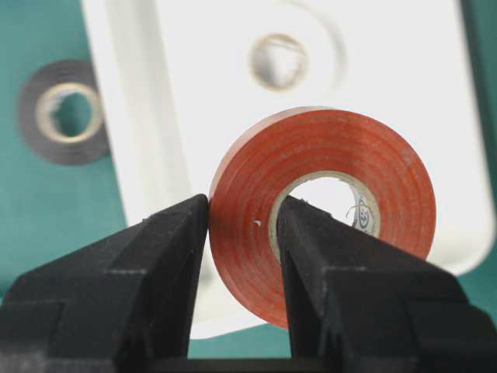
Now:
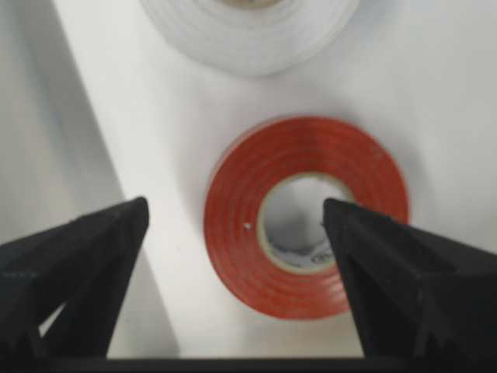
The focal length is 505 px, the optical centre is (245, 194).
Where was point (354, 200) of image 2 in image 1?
moved
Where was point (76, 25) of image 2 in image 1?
[184, 92]
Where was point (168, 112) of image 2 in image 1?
[227, 142]
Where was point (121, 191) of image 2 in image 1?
[196, 183]
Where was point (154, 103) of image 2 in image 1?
[220, 137]
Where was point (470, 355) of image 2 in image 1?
on the gripper
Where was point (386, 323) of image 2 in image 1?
on the gripper
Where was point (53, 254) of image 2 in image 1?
on the gripper
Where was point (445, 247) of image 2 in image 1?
on the gripper
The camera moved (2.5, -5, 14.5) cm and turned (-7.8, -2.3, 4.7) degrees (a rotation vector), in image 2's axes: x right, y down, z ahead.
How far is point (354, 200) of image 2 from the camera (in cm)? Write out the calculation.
In image 1: it moved, so can't triangulate
Depth by eye ~ 17.4 cm
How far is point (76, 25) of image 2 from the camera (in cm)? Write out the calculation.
In image 1: (184, 92)
Lens distortion: small
Without the rotation = (184, 92) rotated by (7.8, 2.3, -4.7) degrees = (191, 23)
Disparity in x = 191 - 76 = 115 px
Pixels from centre = 191 - 245 = -54 px
Depth = (focal length * move right - pixels from centre * move ahead) / disparity = (505 * 2.5 - (-54) * 14.5) / 115 = (1262.5 - (-783)) / 115 = 2045.5 / 115 = 17.8 cm
